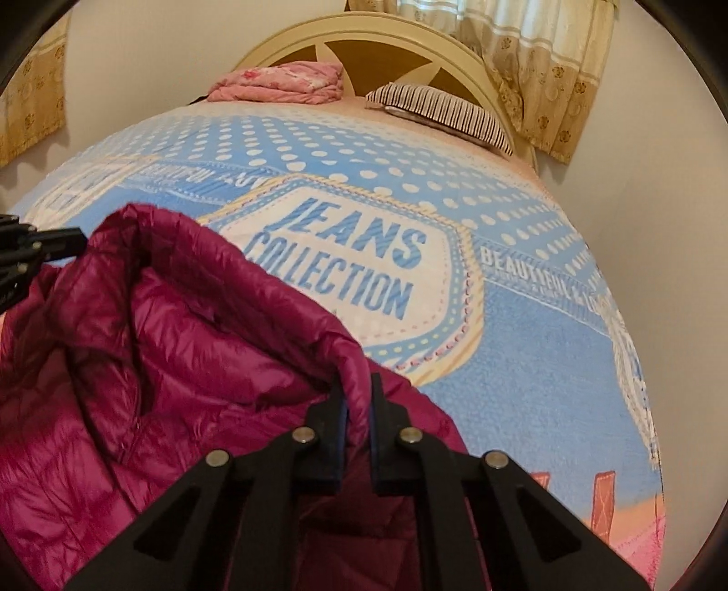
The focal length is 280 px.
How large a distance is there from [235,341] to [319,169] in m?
0.359

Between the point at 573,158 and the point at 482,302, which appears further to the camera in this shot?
the point at 573,158

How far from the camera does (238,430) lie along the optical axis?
0.437ft

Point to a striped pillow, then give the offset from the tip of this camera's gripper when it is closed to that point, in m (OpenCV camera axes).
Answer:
(441, 113), offset (0.343, -0.824, 0.744)

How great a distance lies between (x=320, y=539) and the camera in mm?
98

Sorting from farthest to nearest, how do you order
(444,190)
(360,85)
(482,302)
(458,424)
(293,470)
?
(360,85) > (444,190) > (482,302) > (458,424) > (293,470)

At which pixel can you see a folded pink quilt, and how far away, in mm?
[282, 82], 818 mm

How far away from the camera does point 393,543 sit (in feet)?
0.329

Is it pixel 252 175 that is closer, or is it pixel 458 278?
pixel 458 278

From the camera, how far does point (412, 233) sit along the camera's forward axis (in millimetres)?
340

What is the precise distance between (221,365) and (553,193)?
5.761 feet

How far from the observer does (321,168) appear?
41.8 cm

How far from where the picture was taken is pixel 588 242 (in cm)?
126.8

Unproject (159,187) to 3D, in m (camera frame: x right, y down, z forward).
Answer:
(-0.299, -0.187, 0.318)

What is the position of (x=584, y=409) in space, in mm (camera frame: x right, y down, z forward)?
(248, 108, 211)

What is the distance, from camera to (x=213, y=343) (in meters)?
0.153

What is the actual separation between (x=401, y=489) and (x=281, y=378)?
0.101m

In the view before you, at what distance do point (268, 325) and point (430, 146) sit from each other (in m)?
0.765

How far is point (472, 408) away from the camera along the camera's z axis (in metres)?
0.201
